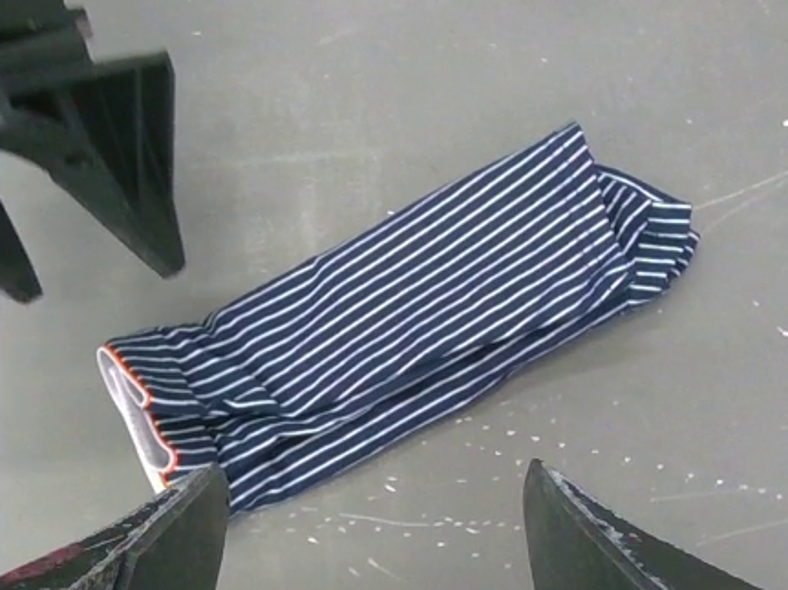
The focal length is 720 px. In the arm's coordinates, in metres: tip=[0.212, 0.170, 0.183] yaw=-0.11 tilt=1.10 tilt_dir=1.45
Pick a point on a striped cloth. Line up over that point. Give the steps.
Striped cloth: at (406, 322)
Where the gripper would land: (364, 527)
Offset right in the image ≈ 0.017 m
Offset up in the image ≈ 0.089 m
Image right, in the arm's axes = (cos(yaw), sin(yaw)) = (cos(-0.11), sin(-0.11)) = (0.994, -0.110)
Image up, in the arm's axes = (-sin(yaw), cos(yaw)) = (0.110, 0.994)
Move = offset right × image right + offset up × image up = 0.017 × (0.994, -0.110) + 0.089 × (0.110, 0.994) = (0.027, 0.087) m
Target = tip + move = (0.212, 0.170) + (0.027, 0.087) = (0.239, 0.257) m
Distance to move = √(0.027² + 0.087²) = 0.091 m
Lined up before moving (within 0.02 m)? 0.091 ≥ 0.02, so no
